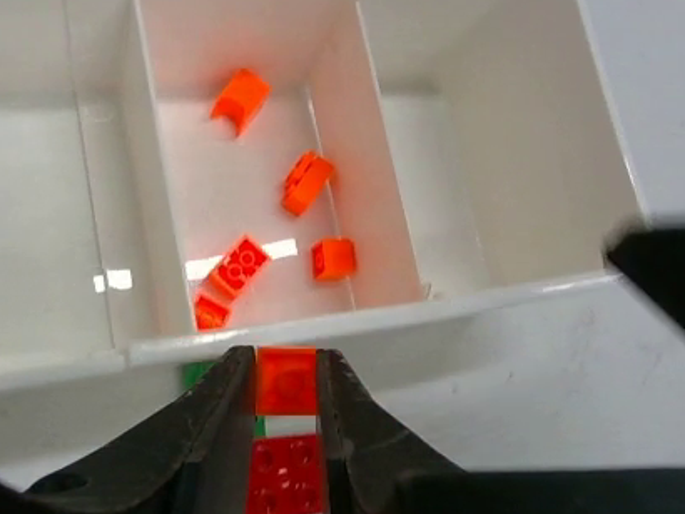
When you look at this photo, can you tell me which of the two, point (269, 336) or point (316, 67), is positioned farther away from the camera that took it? Point (316, 67)
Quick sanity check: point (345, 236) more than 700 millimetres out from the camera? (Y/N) N
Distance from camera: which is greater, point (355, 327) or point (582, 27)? Point (582, 27)
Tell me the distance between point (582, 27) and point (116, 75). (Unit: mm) 193 millimetres
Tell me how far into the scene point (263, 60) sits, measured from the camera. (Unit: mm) 293 millimetres
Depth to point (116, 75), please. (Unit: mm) 277 millimetres
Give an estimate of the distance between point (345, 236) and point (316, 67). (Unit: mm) 79 millimetres
